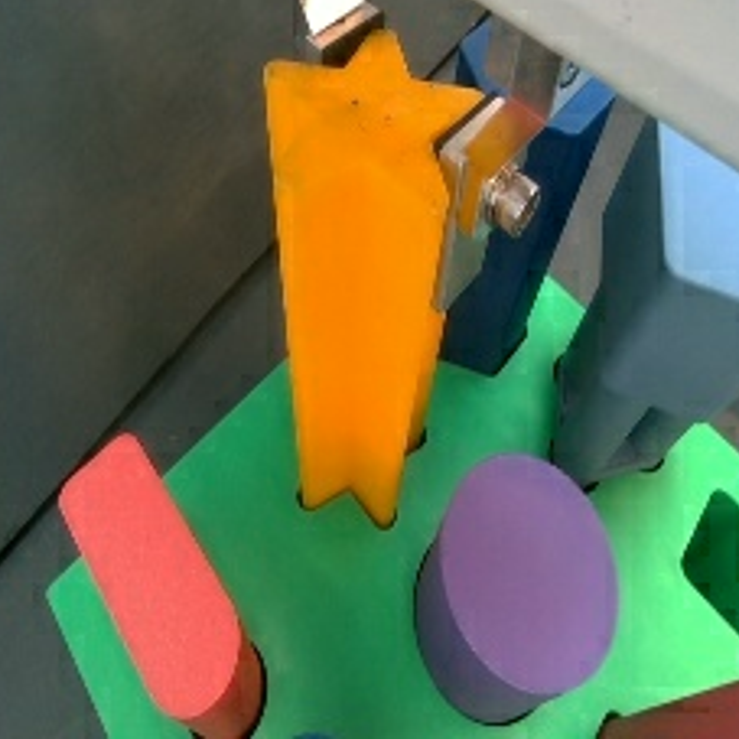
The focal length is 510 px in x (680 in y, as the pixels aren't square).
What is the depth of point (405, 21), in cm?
38.1
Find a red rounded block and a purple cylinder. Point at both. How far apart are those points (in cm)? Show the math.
Red rounded block: pixel (151, 574), depth: about 13.2 cm
Purple cylinder: pixel (515, 574), depth: about 13.0 cm
Offset across the image: about 9.4 cm
Depth offset = 13.2 - 13.0 = 0.2 cm
Straight-line distance = sqrt(offset across the image^2 + depth offset^2) = sqrt(9.4^2 + 0.2^2) = 9.4 cm
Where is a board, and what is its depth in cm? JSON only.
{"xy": [623, 691], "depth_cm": 16.6}
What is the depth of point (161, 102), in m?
0.267
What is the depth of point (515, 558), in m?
0.132
